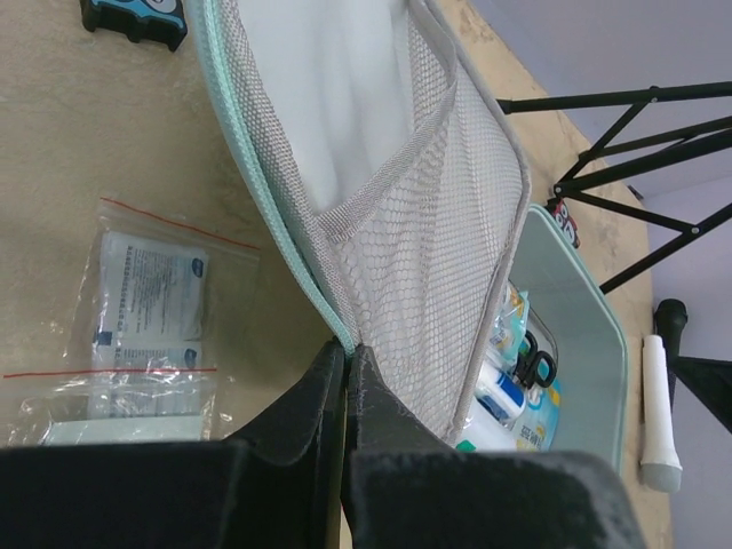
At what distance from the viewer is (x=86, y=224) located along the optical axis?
0.698 ft

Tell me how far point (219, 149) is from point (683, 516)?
83.7 cm

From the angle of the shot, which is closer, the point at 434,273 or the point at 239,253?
the point at 434,273

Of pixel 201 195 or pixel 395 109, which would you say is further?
pixel 201 195

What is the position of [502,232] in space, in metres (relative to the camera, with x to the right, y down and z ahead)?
(0.083, -0.029, 0.286)

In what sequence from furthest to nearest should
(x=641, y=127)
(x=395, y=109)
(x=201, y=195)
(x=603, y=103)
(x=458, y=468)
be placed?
(x=641, y=127) > (x=603, y=103) > (x=201, y=195) > (x=395, y=109) > (x=458, y=468)

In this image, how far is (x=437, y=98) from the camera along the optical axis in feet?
0.80

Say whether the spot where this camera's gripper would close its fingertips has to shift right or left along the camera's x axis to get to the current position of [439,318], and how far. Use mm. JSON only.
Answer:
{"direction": "right", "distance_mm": 41}

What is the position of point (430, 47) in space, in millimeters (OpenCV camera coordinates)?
(31, -126, 242)

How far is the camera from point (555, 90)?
0.65 m

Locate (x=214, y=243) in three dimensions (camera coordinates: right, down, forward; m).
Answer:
(-0.091, -0.020, 0.254)

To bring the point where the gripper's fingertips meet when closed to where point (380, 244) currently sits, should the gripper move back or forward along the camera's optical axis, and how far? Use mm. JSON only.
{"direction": "forward", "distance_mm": 24}

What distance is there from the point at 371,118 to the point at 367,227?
0.239 feet

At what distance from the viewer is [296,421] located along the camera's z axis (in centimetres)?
8.3

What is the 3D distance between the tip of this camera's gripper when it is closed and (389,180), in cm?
7.2

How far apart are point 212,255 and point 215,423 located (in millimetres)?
92

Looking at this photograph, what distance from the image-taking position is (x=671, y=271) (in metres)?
0.81

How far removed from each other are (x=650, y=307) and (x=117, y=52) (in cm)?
85.4

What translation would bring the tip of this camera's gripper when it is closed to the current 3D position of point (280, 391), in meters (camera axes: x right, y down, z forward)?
(-0.048, 0.044, 0.120)

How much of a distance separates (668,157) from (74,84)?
0.53 meters

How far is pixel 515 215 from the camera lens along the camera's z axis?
30.1 centimetres

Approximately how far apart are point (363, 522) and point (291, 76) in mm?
168

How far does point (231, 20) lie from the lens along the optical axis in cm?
10.3

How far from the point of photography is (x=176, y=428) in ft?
0.71

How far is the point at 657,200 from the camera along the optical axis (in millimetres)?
876

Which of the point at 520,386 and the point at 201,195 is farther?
the point at 520,386

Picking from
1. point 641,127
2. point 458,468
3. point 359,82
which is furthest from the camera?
point 641,127
